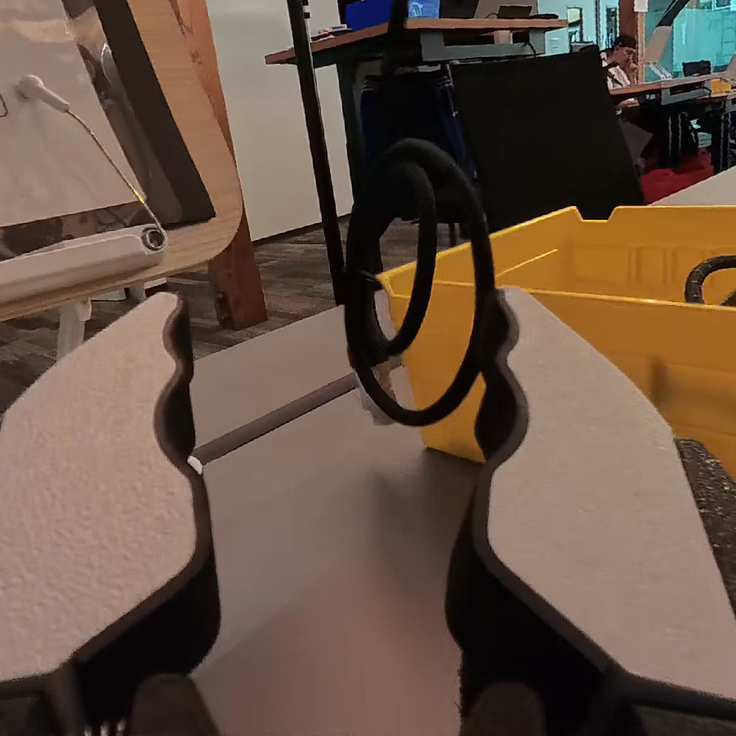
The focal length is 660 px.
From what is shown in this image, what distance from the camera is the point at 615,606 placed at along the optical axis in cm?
7.0

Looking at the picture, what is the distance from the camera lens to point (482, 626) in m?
0.07

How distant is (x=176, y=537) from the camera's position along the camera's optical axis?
7.5 centimetres

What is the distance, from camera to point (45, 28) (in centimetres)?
30.6

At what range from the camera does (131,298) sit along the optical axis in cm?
422.0

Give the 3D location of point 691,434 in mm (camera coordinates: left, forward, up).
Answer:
(-125, 263, -24)

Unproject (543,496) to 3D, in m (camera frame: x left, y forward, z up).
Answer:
(-0.021, 0.082, -0.015)

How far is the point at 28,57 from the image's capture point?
0.981 ft

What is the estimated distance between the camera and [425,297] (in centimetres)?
18.0

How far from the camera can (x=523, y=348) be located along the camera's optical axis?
0.11 metres

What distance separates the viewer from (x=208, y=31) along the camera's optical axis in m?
2.84
